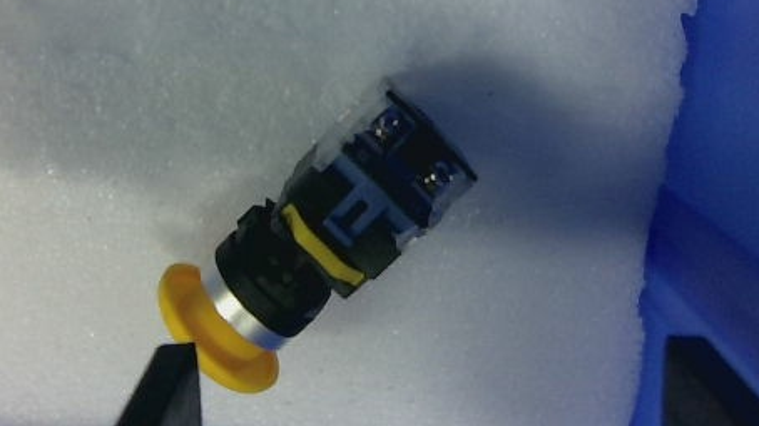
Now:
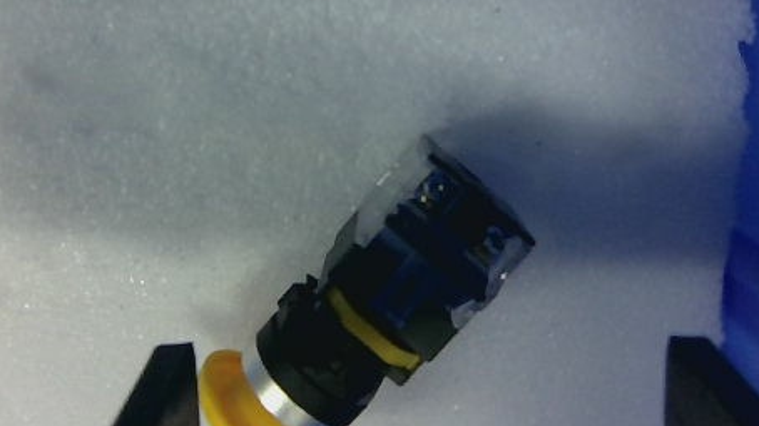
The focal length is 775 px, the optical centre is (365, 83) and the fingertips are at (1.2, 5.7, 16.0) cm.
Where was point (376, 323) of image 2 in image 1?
[327, 241]
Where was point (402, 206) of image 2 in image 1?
[358, 136]
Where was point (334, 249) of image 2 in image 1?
[293, 176]
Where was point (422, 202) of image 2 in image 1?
[377, 135]
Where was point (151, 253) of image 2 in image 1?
[121, 169]
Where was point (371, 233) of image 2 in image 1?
[329, 159]
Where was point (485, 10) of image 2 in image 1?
out of view
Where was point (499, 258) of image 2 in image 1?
[443, 190]
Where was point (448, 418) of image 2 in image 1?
[388, 341]
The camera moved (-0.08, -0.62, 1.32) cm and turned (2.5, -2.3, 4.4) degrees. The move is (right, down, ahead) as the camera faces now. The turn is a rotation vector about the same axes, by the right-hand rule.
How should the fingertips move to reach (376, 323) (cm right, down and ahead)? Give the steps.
In image 1: (327, 241)
Lens distortion: small
Corrected for the turn = (327, 241) rotated by (-2.5, 2.3, -4.4) degrees = (372, 278)
Shift in y = 278 − 323 = -45 px
Pixels from centre = 278 − 83 = 195 px
Depth = (focal length × move down − pixels from centre × move ahead) ÷ shift = (775 × (-0.62) − 195 × 1.32) ÷ (-45) = (-480.5 − 257.4) ÷ (-45) = -737.9 ÷ (-45) = 16.4 cm
Right of the camera = (x − centre x) × depth ÷ focal length = (376 − 365) × 16.4 ÷ 775 = 0.2 cm
Down from the camera = (y − centre y) × depth ÷ focal length = (323 − 83) × 16.4 ÷ 775 = 5.1 cm
From the fingertips = (right, down, depth) − fingertips = (0.2, 5.1, 16.4) − (1.2, 5.7, 16.0) = (-1.0, -0.6, 0.4) cm
Is that point where the fingertips would close? yes
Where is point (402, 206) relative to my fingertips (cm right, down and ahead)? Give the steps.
In image 1: (358, 136)
Lens distortion: small
Corrected for the turn = (358, 136) rotated by (-2.5, 2.3, -4.4) degrees = (395, 169)
Shift in y = 169 − 206 = -37 px
Pixels from centre = 169 − 83 = 86 px
Depth = (focal length × move down − pixels from centre × move ahead) ÷ shift = (775 × (-0.62) − 86 × 1.32) ÷ (-37) = (-480.5 − 113.52) ÷ (-37) = -594.02 ÷ (-37) = 16.1 cm
Right of the camera = (x − centre x) × depth ÷ focal length = (402 − 365) × 16.1 ÷ 775 = 0.8 cm
Down from the camera = (y − centre y) × depth ÷ focal length = (206 − 83) × 16.1 ÷ 775 = 2.6 cm
From the fingertips = (right, down, depth) − fingertips = (0.8, 2.6, 16.1) − (1.2, 5.7, 16.0) = (-0.4, -3.1, 0.1) cm
Is that point where the fingertips would close? no
